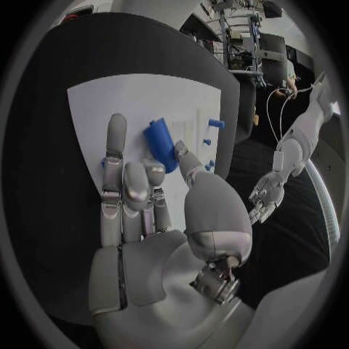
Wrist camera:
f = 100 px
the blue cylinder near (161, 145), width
Looks like 1.3 inches.

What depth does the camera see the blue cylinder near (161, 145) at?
About 4.9 inches from the camera.

